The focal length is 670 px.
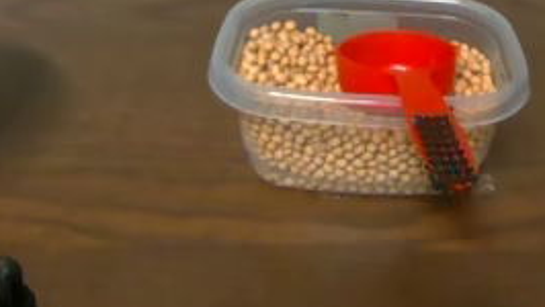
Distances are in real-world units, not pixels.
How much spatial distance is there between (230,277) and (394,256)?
77mm

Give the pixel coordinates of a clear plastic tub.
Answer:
[337,150]

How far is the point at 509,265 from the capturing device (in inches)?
12.36

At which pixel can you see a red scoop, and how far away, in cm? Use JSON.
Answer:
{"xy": [410, 84], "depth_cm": 30.1}

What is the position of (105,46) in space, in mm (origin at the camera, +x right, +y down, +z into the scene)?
(-117, -78, 486)

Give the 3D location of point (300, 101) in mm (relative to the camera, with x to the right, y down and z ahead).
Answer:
(13, -24, 300)

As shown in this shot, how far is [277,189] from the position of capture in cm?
36.2

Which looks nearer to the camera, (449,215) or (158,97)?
(449,215)

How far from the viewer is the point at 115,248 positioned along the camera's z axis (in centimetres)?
33.4

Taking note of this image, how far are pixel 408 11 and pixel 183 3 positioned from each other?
22.0cm

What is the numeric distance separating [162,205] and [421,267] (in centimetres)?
13.5

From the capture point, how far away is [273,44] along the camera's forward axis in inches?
14.53

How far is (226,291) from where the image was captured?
12.22 inches

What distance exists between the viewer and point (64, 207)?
35.8 centimetres

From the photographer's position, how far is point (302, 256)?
0.32m

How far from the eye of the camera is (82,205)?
1.177 ft

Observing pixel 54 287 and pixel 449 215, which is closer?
pixel 54 287

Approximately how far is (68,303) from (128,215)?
0.06m
